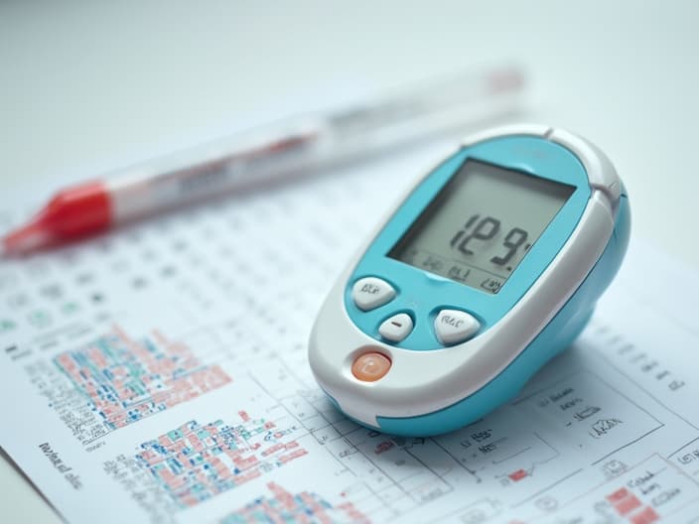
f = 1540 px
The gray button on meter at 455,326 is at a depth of 37 cm.
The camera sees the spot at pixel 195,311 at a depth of 43 cm.
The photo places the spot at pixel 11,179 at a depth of 49 cm.
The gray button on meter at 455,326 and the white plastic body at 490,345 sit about 1 cm from each other.
